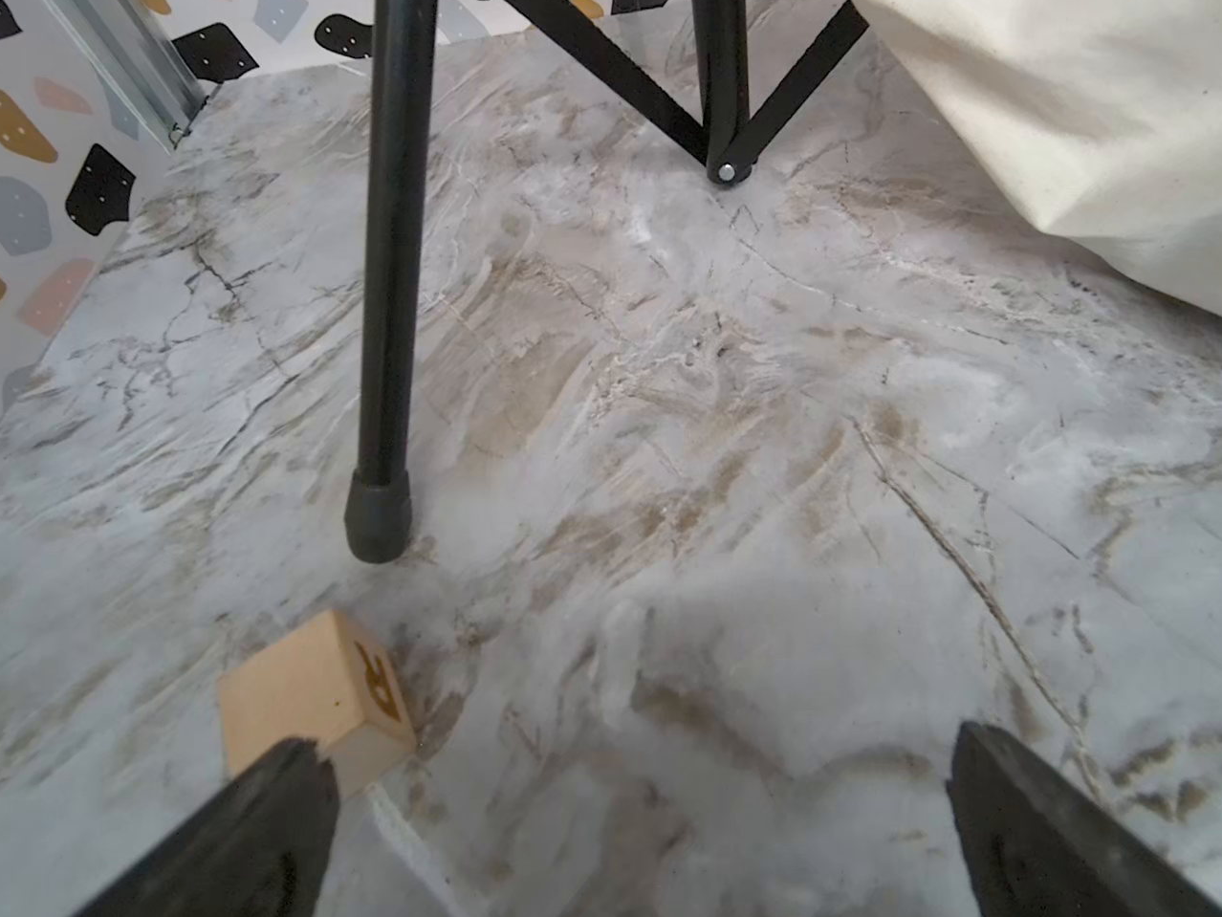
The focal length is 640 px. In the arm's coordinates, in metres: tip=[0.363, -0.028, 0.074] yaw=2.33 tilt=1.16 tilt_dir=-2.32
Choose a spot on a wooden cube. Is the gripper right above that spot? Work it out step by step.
Wooden cube: pixel (318, 689)
Going straight down, the gripper lands at: (677, 831)
Gap right in the picture: about -0.076 m
Gap up in the picture: about 0.022 m
Picture right, in the arm's axes = (cos(yaw), sin(yaw)) = (cos(2.33), sin(2.33)) = (-0.688, 0.725)
Picture up, in the arm's axes = (-sin(yaw), cos(yaw)) = (-0.725, -0.688)
Move = gap right * picture right + gap up * picture up = -0.076 * (-0.688, 0.725) + 0.022 * (-0.725, -0.688) = (0.036, -0.070) m
Goal = tip + move = (0.363, -0.028) + (0.036, -0.070) = (0.399, -0.098) m
Distance to move = sqrt(0.036^2 + (-0.070)^2) = 0.079 m
Lined up (within 0.02 m)? 0.079 >= 0.02, so no
